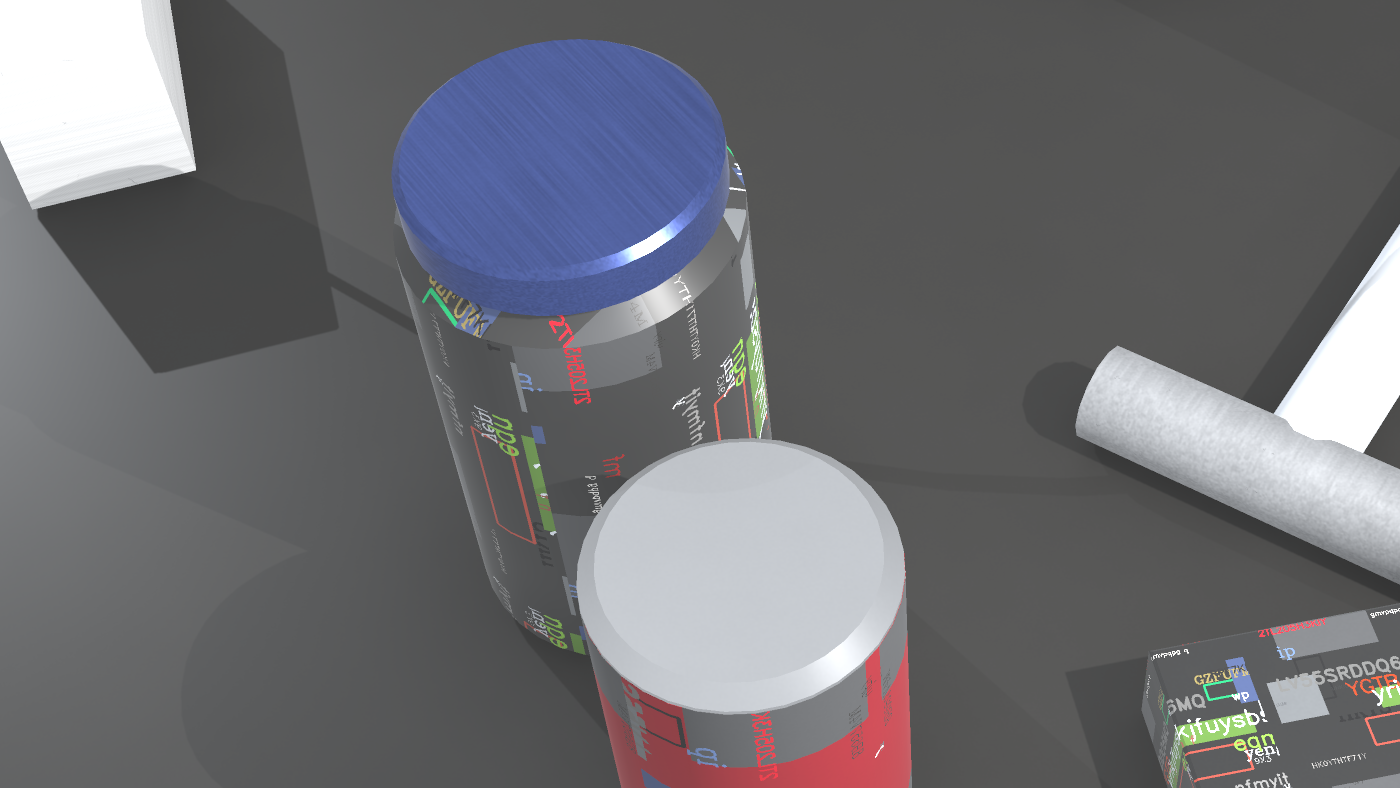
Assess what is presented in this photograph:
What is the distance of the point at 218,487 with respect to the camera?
0.63 metres

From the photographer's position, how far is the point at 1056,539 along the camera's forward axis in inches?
23.26

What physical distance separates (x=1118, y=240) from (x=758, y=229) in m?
0.10

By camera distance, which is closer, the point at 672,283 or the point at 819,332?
the point at 672,283

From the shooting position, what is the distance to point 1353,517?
0.56 meters

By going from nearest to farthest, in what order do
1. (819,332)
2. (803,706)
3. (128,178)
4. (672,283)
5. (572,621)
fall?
(803,706) < (672,283) < (572,621) < (819,332) < (128,178)

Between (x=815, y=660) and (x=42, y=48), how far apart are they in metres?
0.35

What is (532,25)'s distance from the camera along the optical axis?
0.73m

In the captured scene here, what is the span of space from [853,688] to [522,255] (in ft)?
0.37

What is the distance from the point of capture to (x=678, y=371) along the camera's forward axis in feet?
1.62

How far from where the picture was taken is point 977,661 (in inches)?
22.43

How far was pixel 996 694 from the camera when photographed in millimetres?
563

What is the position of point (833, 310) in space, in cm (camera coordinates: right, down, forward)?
(3.8, -2.4, 64.7)

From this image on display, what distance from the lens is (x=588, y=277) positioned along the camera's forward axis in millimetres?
465

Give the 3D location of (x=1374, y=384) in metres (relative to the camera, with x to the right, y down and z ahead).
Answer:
(0.175, -0.002, 0.584)

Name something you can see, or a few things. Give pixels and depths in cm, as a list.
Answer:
- jar [574,294]: 46.9 cm

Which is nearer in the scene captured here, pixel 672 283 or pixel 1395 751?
pixel 672 283

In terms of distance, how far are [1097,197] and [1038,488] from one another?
4.27 inches
